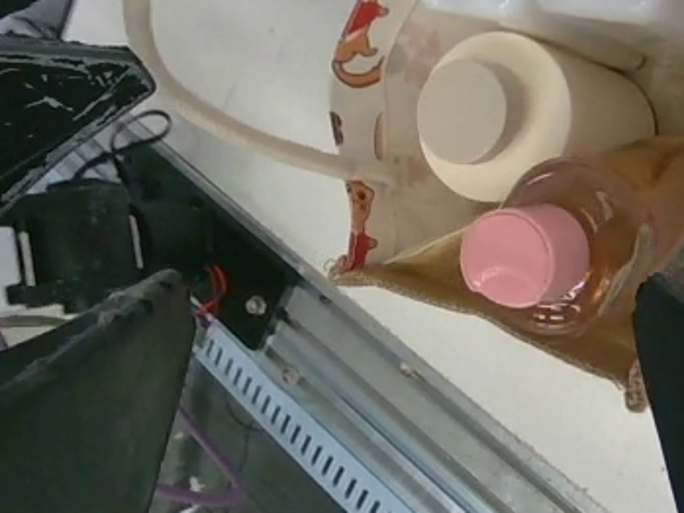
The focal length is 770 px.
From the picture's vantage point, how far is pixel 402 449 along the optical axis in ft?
1.646

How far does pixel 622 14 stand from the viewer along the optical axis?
0.236 meters

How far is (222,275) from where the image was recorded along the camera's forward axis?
580mm

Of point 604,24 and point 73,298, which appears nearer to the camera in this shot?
point 604,24

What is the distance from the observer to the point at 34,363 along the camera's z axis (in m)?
0.102

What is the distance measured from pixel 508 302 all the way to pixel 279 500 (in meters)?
0.398

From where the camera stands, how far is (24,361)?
0.340ft

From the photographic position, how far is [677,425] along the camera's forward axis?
0.123 meters

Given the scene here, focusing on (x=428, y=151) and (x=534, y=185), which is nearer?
(x=534, y=185)

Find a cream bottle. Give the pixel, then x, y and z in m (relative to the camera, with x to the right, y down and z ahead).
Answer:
(479,112), at (0.051, -0.054, 0.277)

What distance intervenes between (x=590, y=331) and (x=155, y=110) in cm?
44.8

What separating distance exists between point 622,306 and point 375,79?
0.156 metres

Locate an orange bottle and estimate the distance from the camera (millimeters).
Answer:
(526,251), 218 millimeters

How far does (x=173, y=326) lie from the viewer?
143 mm

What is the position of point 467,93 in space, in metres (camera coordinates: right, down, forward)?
(0.047, -0.061, 0.280)

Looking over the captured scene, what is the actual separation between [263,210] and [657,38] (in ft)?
1.131

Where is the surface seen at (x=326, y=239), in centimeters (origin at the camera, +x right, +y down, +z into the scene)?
(-1.0, -1.2, 52.3)

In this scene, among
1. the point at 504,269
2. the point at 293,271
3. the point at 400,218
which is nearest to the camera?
the point at 504,269

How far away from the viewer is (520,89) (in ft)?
0.922
